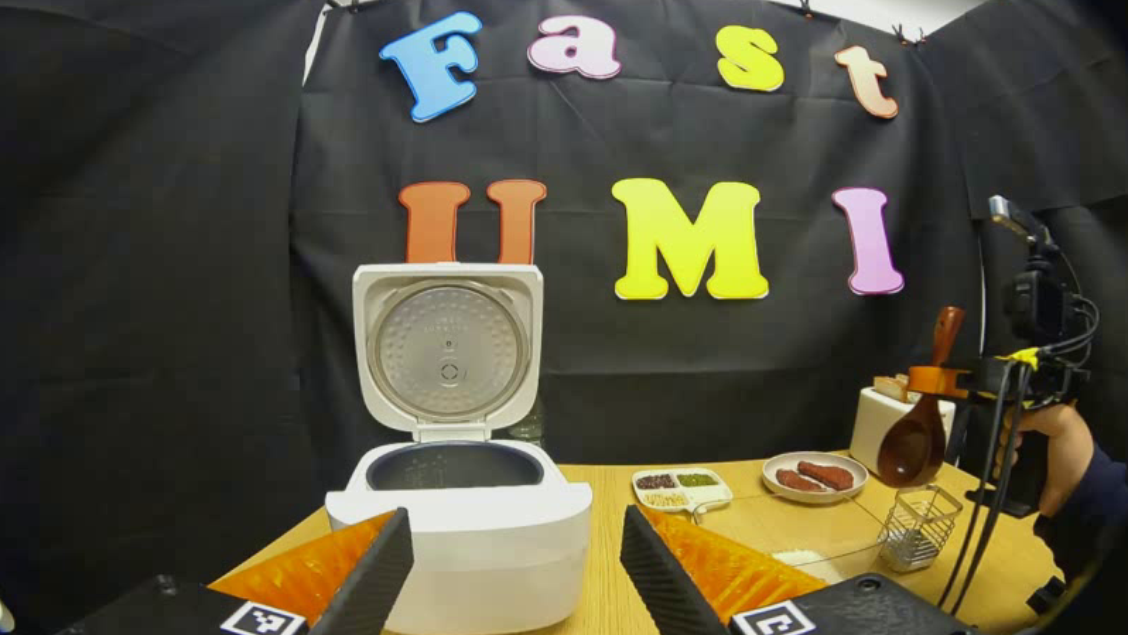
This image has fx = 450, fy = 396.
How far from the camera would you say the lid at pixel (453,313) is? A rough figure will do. 0.52m
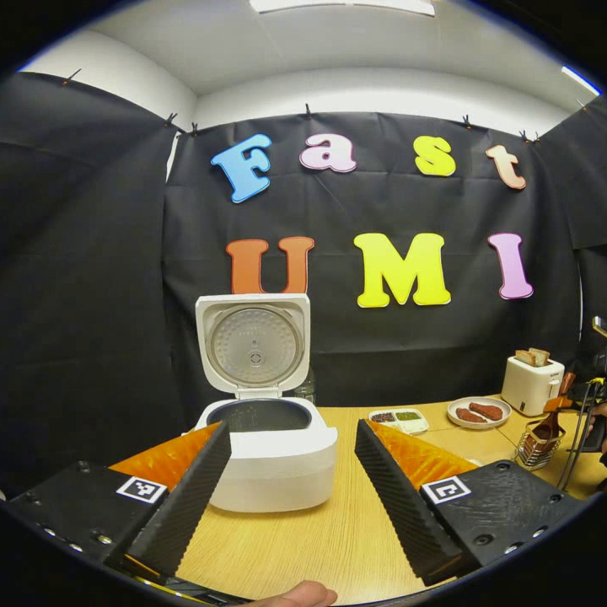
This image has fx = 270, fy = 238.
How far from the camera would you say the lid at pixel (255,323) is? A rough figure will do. 0.52m
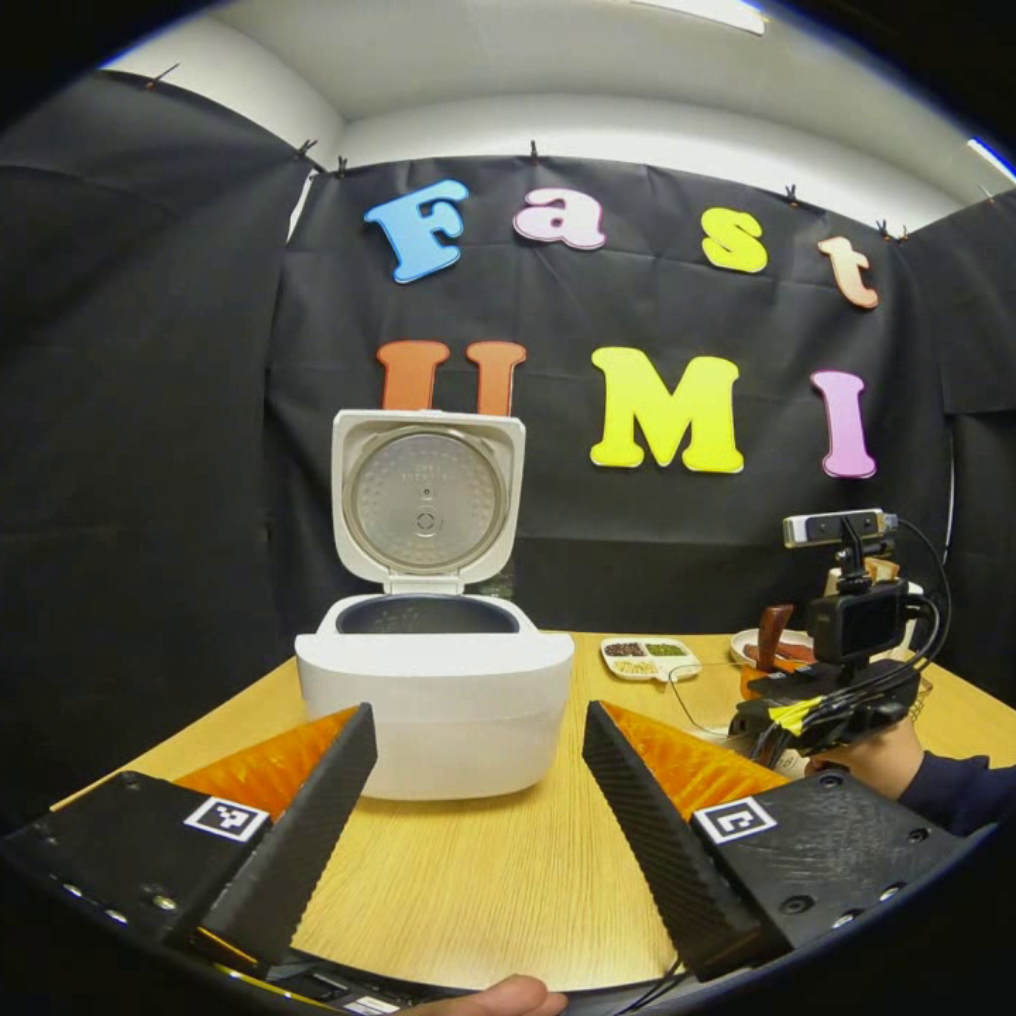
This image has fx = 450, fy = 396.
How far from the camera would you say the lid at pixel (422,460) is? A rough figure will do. 0.51m
